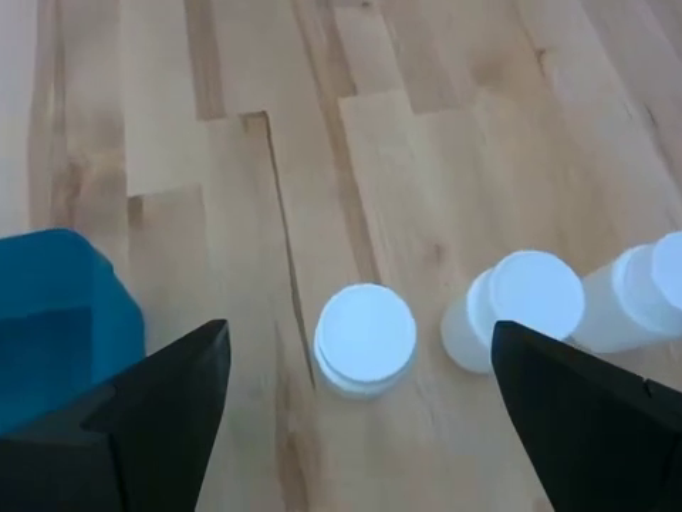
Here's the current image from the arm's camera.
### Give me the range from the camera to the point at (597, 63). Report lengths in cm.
It's roughly 31.2 cm from the lens.

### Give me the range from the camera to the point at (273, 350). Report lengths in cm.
It's roughly 23.8 cm from the lens.

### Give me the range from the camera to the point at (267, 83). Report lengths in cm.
It's roughly 30.4 cm from the lens.

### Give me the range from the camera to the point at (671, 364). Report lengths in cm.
It's roughly 23.9 cm from the lens.

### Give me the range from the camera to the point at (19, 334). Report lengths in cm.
It's roughly 23.9 cm from the lens.

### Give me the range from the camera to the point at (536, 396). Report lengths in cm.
It's roughly 8.9 cm from the lens.

